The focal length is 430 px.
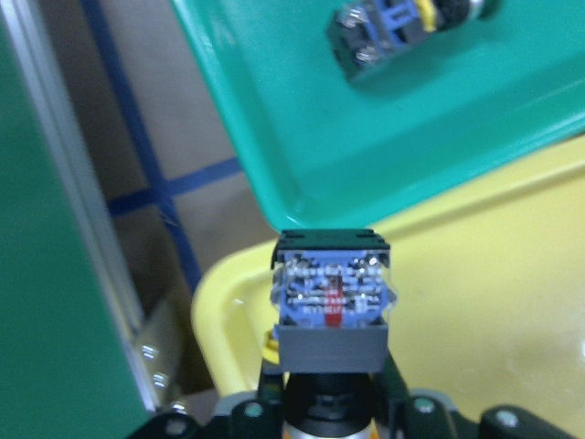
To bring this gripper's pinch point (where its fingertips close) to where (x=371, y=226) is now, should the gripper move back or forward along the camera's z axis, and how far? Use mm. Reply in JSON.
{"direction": "forward", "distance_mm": 53}

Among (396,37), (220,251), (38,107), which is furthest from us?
(220,251)

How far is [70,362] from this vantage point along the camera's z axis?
17.7 cm

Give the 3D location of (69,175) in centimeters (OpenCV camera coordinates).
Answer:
(-8.9, -1.8, 16.8)

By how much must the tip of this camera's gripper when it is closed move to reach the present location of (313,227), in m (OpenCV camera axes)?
(-0.002, -0.054, 0.049)

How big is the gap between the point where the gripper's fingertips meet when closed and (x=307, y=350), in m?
0.037

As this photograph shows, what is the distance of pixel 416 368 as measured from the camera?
260 mm

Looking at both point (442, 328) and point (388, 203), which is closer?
point (388, 203)

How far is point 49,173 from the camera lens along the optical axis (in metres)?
0.163

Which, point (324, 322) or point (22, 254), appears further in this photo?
point (22, 254)

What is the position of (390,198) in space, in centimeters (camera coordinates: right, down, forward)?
(4.7, -1.0, 20.9)

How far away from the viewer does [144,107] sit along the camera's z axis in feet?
0.750

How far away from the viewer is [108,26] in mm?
221

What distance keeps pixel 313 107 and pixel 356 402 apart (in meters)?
0.152

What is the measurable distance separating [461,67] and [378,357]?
17.0 centimetres

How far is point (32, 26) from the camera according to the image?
0.166 meters

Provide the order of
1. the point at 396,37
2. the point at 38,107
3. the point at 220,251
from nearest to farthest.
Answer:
the point at 38,107, the point at 396,37, the point at 220,251

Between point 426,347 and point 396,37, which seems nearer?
point 396,37

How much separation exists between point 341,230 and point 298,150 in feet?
0.319

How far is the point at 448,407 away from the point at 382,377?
23mm

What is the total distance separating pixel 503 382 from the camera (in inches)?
10.42

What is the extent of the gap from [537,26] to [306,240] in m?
0.191

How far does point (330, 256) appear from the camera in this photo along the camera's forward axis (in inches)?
4.94

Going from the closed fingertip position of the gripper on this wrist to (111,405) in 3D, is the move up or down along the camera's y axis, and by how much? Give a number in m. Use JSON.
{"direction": "down", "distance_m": 0.022}

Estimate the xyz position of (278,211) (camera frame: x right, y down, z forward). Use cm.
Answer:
(-0.8, -0.4, 20.7)

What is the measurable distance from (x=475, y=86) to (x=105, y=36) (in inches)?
7.80

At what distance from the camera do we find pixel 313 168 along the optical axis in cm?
23.2
